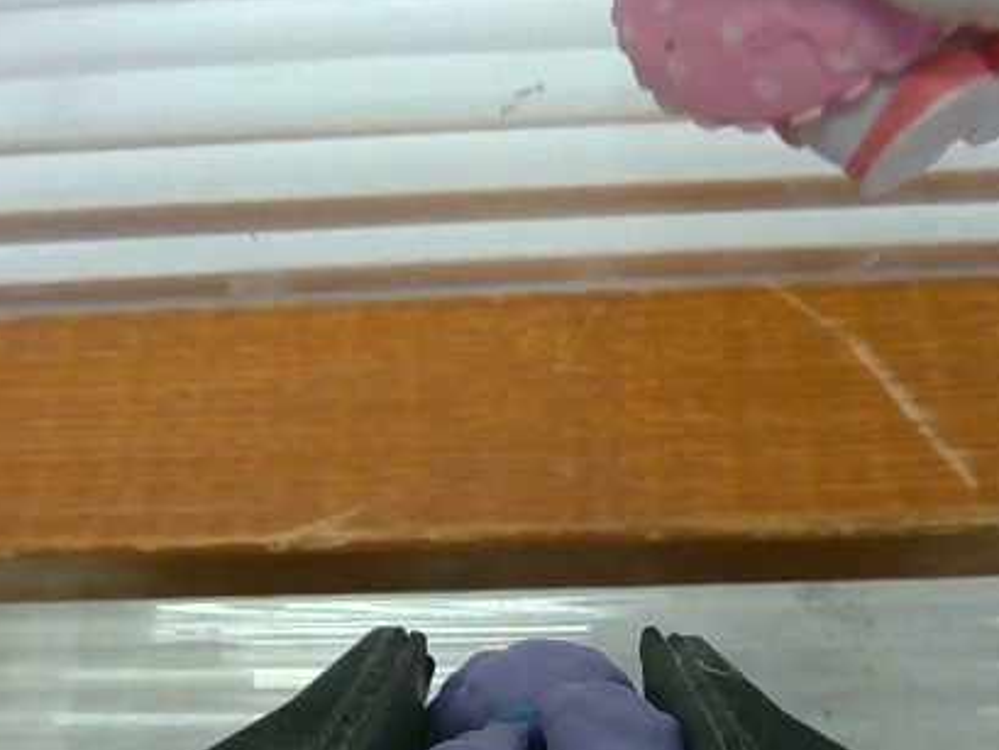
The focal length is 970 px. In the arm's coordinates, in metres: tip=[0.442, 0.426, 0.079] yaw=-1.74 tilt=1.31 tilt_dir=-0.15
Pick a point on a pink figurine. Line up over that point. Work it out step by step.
Pink figurine: pixel (885, 37)
Going straight down, the gripper lands at: (523, 613)
Gap right in the picture ≈ 0.031 m
Gap up in the picture ≈ 0.007 m
Picture right, in the arm's axes = (cos(yaw), sin(yaw)) = (cos(-1.74), sin(-1.74)) = (-0.168, -0.986)
Picture up, in the arm's axes = (-sin(yaw), cos(yaw)) = (0.986, -0.168)
Move = gap right × picture right + gap up × picture up = 0.031 × (-0.168, -0.986) + 0.007 × (0.986, -0.168) = (0.002, -0.032) m
Goal = tip + move = (0.442, 0.426) + (0.002, -0.032) = (0.444, 0.394) m
Length of the move = √(0.002² + (-0.032)²) = 0.032 m
Lined up to begin with (within 0.02 m)? 0.032 ≥ 0.02, so no
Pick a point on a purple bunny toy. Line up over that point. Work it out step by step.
Purple bunny toy: pixel (533, 739)
Going straight down, the gripper lands at: (523, 613)
Gap right in the picture ≈ 0.003 m
Gap up in the picture ≈ -0.023 m
Picture right, in the arm's axes = (cos(yaw), sin(yaw)) = (cos(-1.74), sin(-1.74)) = (-0.168, -0.986)
Picture up, in the arm's axes = (-sin(yaw), cos(yaw)) = (0.986, -0.168)
Move = gap right × picture right + gap up × picture up = 0.003 × (-0.168, -0.986) + (-0.023) × (0.986, -0.168) = (-0.023, 0.001) m
Goal = tip + move = (0.442, 0.426) + (-0.023, 0.001) = (0.419, 0.427) m
Length of the move = √((-0.023)² + 0.001²) = 0.023 m
Lined up to begin with (within 0.02 m)? 0.023 ≥ 0.02, so no
